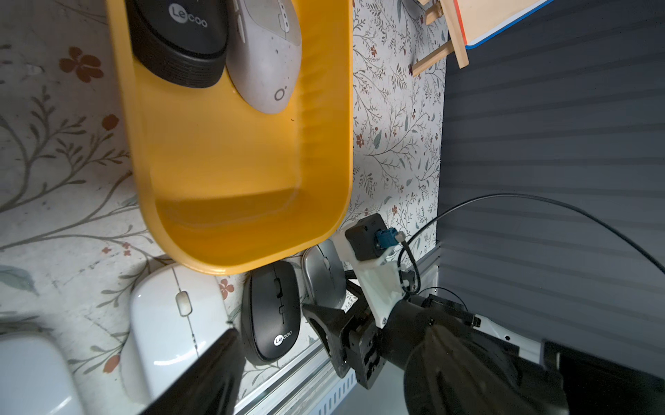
If this image were a map with north pointing down, which of the black mouse @ (271, 296) or the white mouse @ (264, 56) would lie further north?
A) the black mouse
B) the white mouse
A) the black mouse
With only the camera's flash as light, would the dark mouse @ (322, 263) receive more flash light than the white mouse @ (264, 56)?
A) no
B) yes
A) no
With one ping from a sonar on the camera, would it pick up the echo off the dark mouse @ (322, 263) after the one off the white mouse @ (264, 56)?
A) no
B) yes
B) yes
Would pushing the white mouse @ (264, 56) toward the gripper mean moving it rightward in the camera's view?
A) no
B) yes
B) yes
